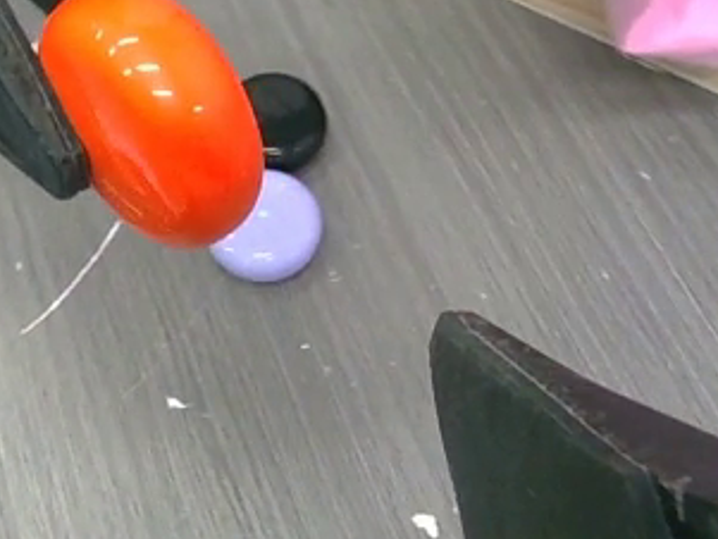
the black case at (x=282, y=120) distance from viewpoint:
408 mm
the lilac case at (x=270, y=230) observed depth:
386 mm
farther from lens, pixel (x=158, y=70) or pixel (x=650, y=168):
pixel (x=650, y=168)
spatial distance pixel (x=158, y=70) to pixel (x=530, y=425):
75 mm
